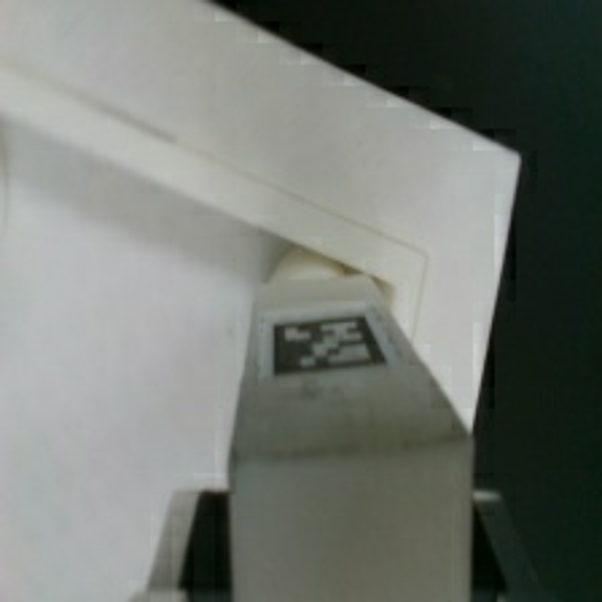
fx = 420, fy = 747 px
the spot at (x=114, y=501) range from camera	147 millimetres
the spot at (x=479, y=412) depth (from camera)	150 millimetres
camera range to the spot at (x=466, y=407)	120 millimetres
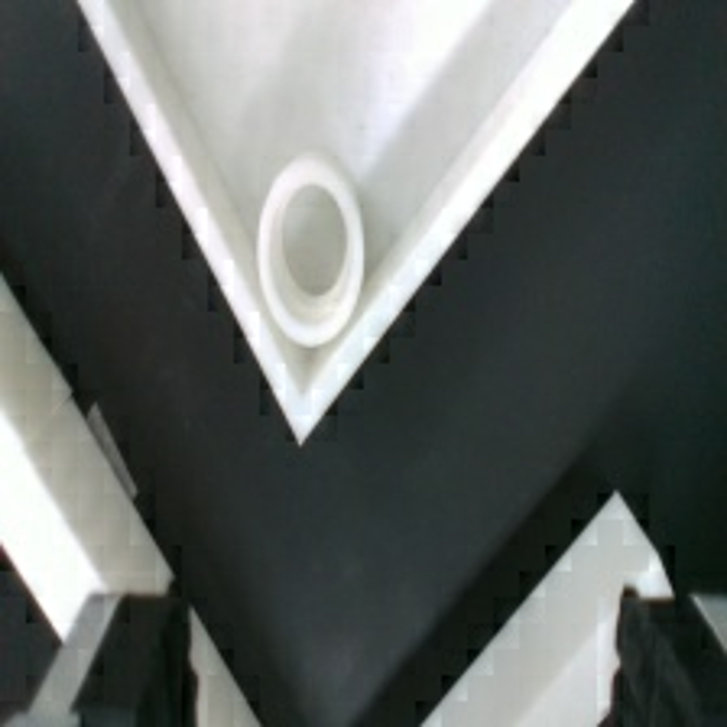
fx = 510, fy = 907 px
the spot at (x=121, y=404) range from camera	189 millimetres
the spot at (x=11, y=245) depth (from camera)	178 millimetres
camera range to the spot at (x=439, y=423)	196 millimetres
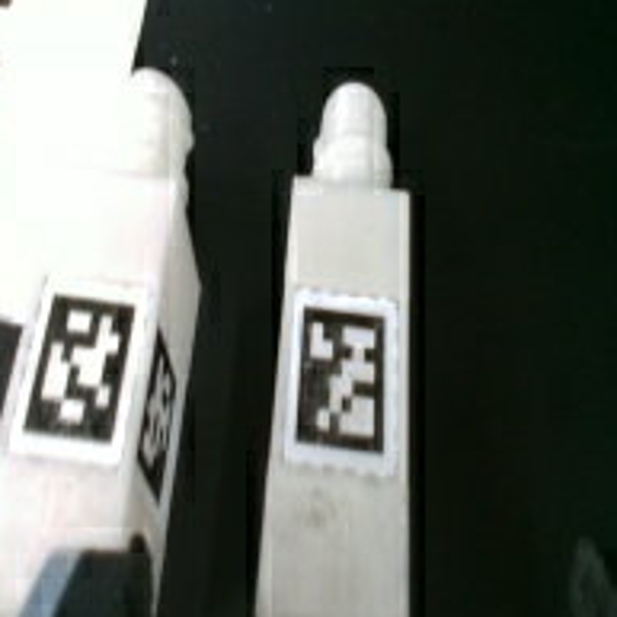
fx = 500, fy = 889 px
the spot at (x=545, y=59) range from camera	187 millimetres
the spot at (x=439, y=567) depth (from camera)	132 millimetres
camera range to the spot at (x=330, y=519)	105 millimetres
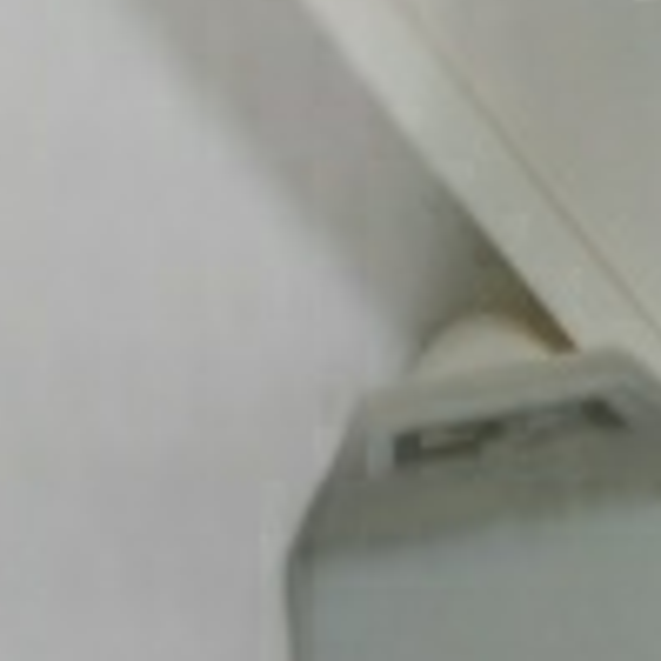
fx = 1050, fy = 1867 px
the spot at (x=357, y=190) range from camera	159 millimetres
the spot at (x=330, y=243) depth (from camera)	159 millimetres
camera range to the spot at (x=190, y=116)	161 millimetres
